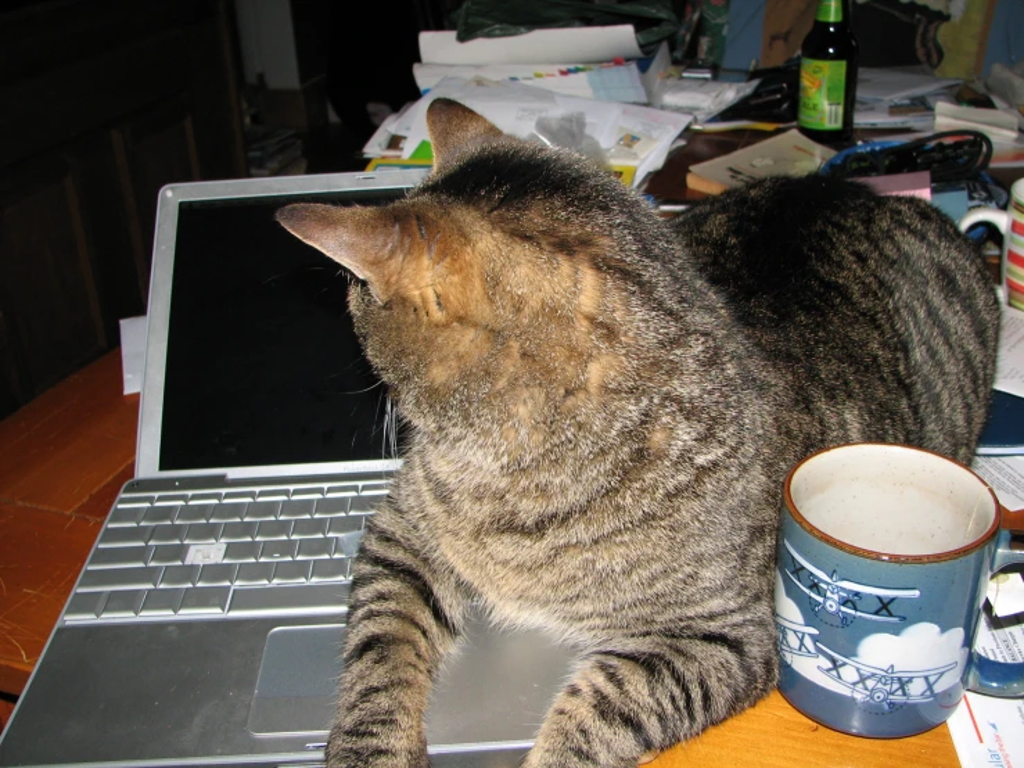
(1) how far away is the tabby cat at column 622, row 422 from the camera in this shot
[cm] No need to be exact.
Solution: Looks like 64 cm.
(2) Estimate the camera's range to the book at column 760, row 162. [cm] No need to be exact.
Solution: Around 114 cm.
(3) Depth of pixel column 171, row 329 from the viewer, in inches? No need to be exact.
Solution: Close to 32 in.
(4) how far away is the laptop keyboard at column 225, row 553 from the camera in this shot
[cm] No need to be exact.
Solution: 74 cm from the camera.
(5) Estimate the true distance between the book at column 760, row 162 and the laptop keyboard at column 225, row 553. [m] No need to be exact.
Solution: That's roughly 0.61 m.
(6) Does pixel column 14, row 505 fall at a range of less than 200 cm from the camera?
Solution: Yes
